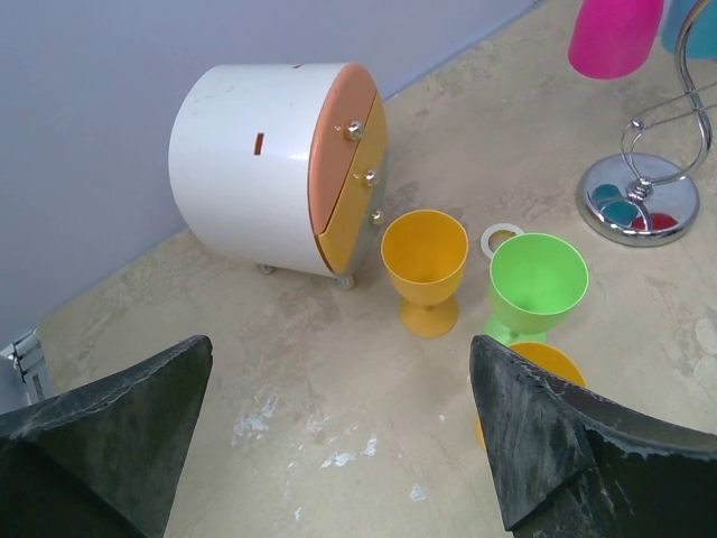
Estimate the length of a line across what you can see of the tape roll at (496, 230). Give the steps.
Physical size ≈ 5.6 cm
Opposite edges: (481, 249), (512, 224)
Apparent size = √((512 - 481)² + (249 - 224)²) = 40 px
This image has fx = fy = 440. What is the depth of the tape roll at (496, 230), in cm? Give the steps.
Depth = focal length × physical size / apparent size = 440 × 5.6 / 40 = 61.6 cm
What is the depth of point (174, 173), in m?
0.455
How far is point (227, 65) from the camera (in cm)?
49.6
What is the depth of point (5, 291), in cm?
60.9
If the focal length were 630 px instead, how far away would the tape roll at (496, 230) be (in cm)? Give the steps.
Depth = focal length × physical size / apparent size = 630 × 5.6 / 40 = 88.2 cm
